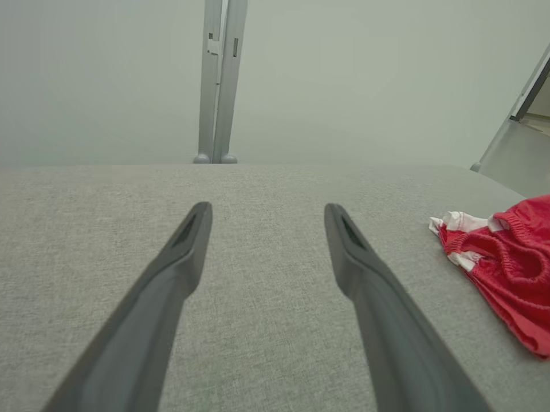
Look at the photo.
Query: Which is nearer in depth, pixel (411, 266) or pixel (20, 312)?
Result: Pixel (20, 312) is nearer.
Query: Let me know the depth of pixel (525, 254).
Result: The camera is 25.9 cm from pixel (525, 254).
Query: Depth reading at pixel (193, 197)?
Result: Somewhere near 29.3 cm.
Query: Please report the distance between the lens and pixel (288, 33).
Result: Close to 57.6 cm.
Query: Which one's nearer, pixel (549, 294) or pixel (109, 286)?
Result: Pretty sure it's pixel (109, 286).
